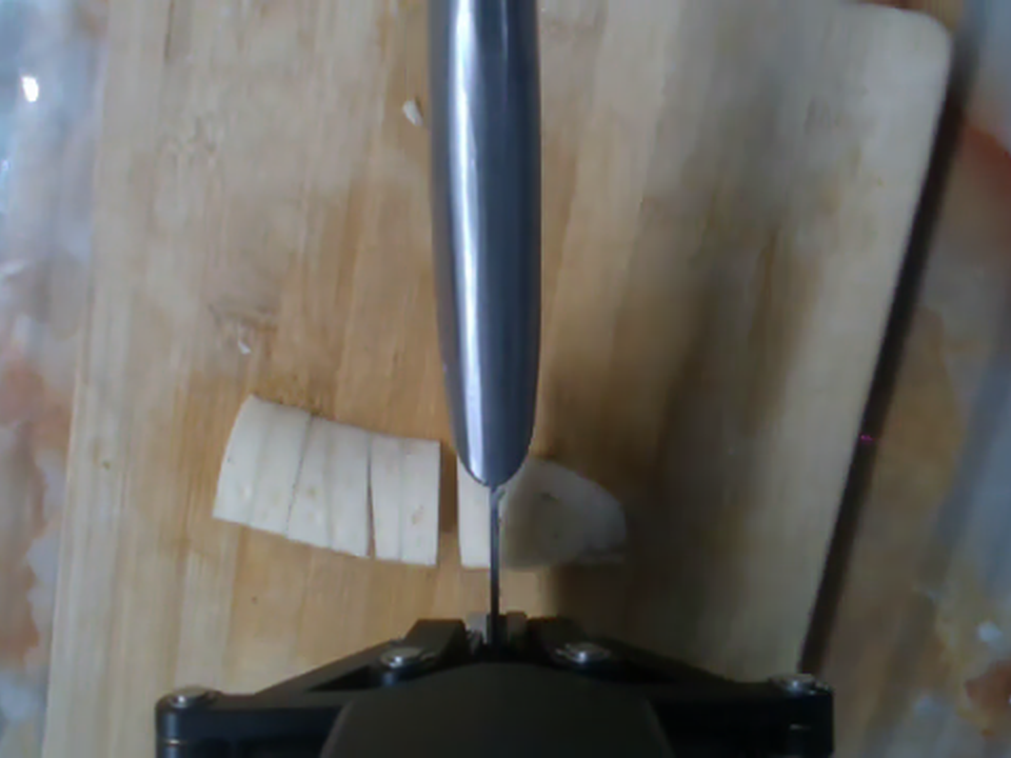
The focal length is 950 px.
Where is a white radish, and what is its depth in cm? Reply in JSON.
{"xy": [411, 500], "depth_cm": 27.6}
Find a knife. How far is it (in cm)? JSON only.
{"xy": [485, 232], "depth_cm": 14.3}
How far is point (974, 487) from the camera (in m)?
0.308
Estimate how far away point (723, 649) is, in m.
0.303
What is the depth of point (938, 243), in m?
0.291
